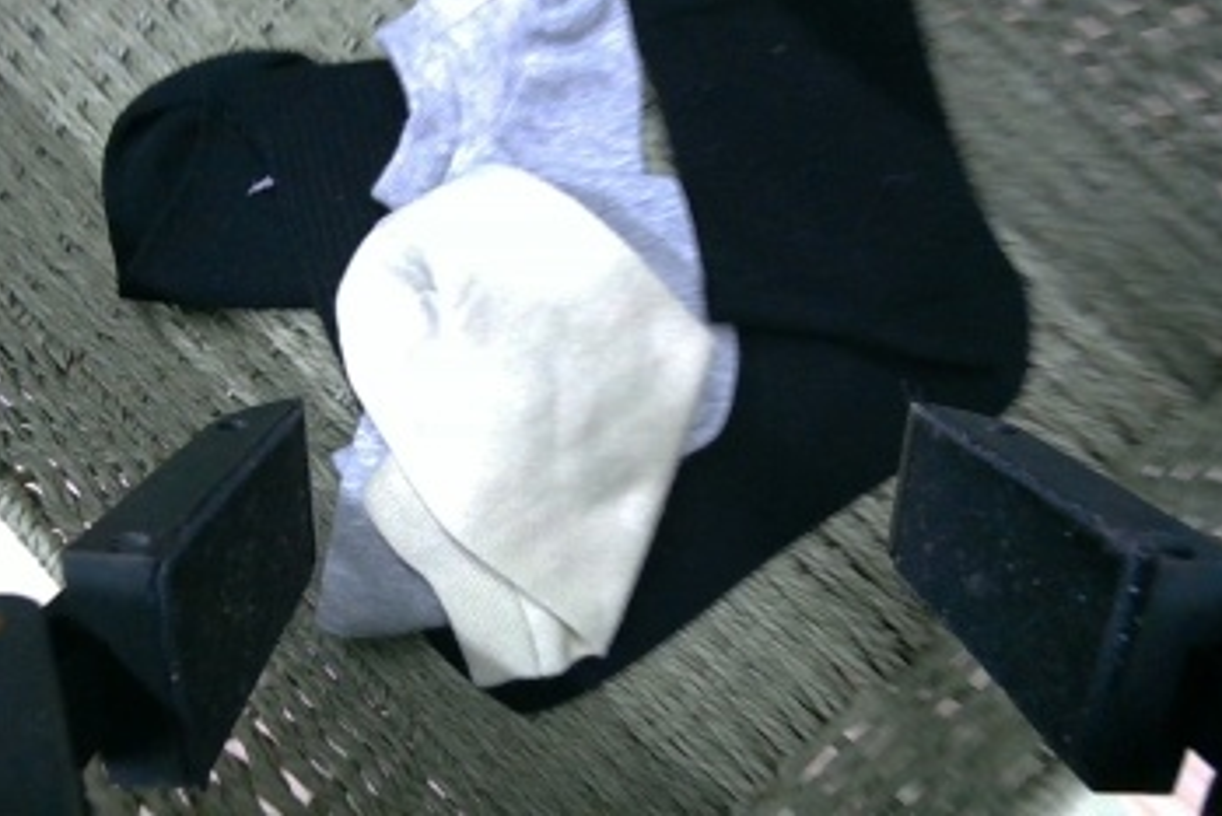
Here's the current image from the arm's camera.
Is the fabric located at (526, 351) narrow enough for the robot's fingers, which open to 0.17 meters? (yes/no)
yes

As the camera sees it, how much left or right, up or down, and forward or back does the grey cloth located at (509, 50) need to travel to get to the fabric located at (526, 351)? Report lengths in metres.
right 0.005 meters, then down 0.078 meters, then back 0.023 meters

